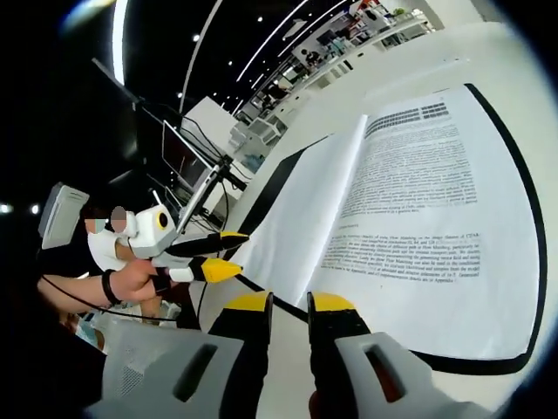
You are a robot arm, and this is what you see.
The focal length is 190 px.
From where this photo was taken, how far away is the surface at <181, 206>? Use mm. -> 1280
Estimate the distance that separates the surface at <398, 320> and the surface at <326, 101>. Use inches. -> 27.6
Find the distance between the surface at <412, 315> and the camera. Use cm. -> 7.4
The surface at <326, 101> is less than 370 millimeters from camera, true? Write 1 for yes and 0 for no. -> 0
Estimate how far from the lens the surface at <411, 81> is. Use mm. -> 222
